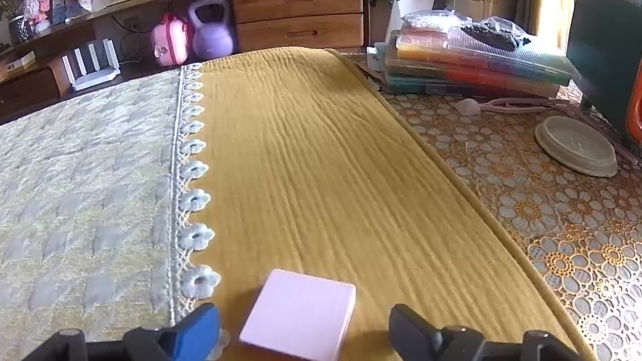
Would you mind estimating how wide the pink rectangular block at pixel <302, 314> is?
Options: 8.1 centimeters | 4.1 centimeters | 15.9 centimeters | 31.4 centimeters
4.1 centimeters
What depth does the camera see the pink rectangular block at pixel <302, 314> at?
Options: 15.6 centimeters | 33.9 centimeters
15.6 centimeters
